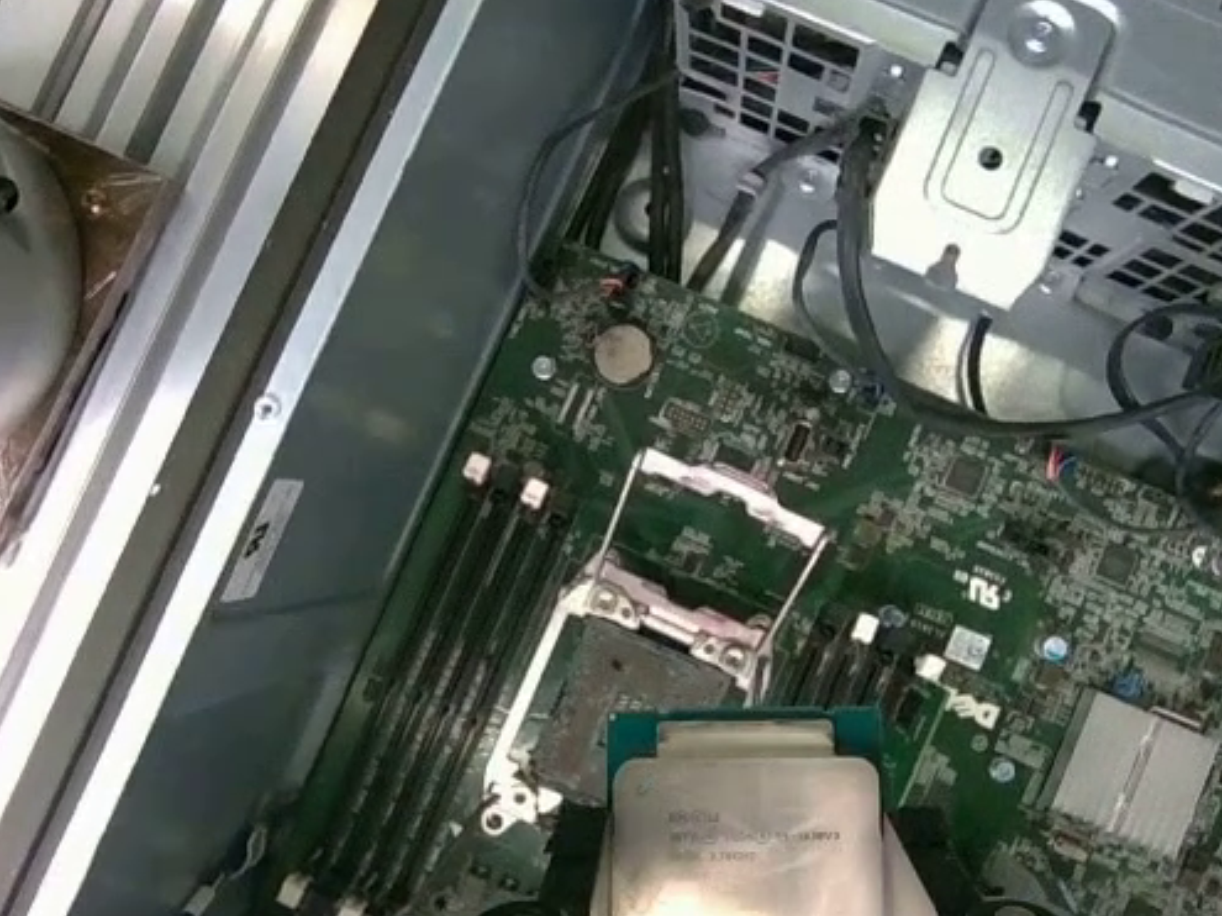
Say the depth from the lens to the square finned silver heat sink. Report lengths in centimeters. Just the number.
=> 31.5
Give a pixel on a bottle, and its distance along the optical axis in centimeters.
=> no bottle in this image
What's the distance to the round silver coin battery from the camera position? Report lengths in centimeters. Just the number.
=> 32.8
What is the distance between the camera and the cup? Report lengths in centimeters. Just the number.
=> cup not visible
